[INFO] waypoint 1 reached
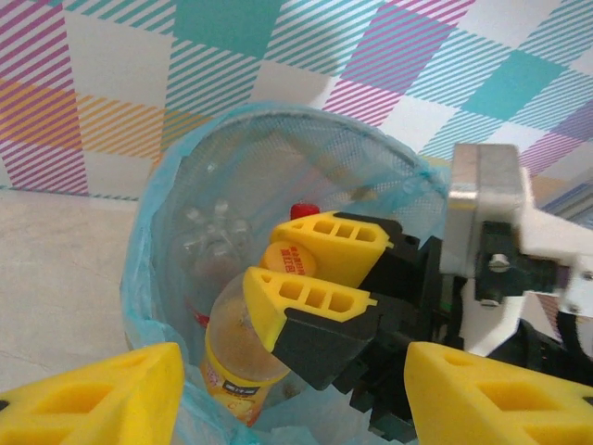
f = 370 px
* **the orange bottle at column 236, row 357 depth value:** 22 cm
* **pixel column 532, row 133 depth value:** 53 cm
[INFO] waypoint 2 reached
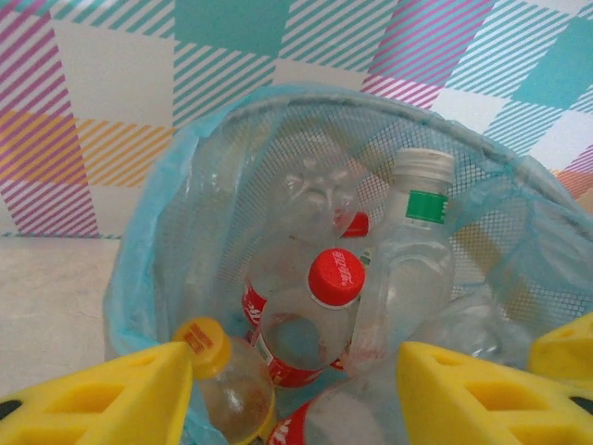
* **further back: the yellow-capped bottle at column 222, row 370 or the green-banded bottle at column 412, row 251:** the green-banded bottle
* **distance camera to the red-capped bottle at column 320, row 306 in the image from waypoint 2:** 21 cm
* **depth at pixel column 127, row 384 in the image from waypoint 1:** 7 cm
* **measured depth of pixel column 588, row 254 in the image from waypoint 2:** 21 cm
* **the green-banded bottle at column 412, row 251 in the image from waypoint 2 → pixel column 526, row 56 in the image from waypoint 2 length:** 27 cm
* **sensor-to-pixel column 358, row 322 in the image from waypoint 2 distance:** 24 cm
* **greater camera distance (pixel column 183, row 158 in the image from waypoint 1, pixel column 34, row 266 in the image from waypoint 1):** pixel column 34, row 266 in the image from waypoint 1
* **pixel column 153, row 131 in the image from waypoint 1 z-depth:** 43 cm
